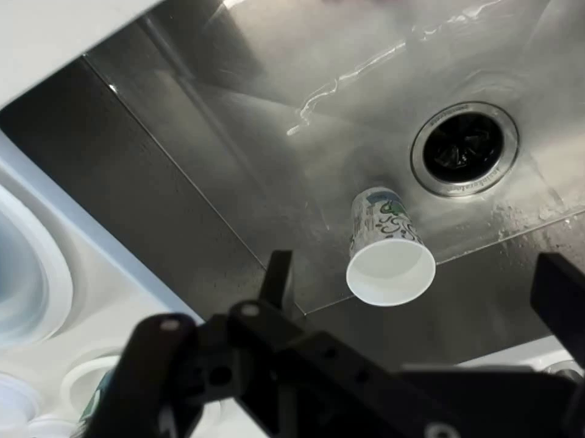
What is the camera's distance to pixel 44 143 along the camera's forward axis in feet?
1.165

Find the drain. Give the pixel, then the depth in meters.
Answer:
(465,149), 0.476 meters

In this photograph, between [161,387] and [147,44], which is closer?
[161,387]

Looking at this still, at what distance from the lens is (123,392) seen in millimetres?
89

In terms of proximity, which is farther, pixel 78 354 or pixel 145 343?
pixel 78 354

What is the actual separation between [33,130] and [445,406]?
36.4 cm

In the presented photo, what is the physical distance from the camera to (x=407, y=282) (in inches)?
17.66

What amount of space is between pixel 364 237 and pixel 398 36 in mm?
189

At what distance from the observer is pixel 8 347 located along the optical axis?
39.6 centimetres

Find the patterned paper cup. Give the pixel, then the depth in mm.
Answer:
(390, 249), 419 mm

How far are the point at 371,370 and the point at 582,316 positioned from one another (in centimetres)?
8.0

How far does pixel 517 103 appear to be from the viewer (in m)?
0.436

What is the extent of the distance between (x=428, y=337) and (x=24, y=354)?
1.336 feet

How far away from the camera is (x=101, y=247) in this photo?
0.350 meters

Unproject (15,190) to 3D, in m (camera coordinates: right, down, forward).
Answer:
(-0.185, -0.019, 0.318)

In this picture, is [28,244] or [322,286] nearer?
[28,244]

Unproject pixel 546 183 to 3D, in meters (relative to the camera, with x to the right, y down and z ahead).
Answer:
(0.287, -0.040, 0.487)

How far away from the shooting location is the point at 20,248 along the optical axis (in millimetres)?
344

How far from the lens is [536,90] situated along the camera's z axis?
16.80 inches
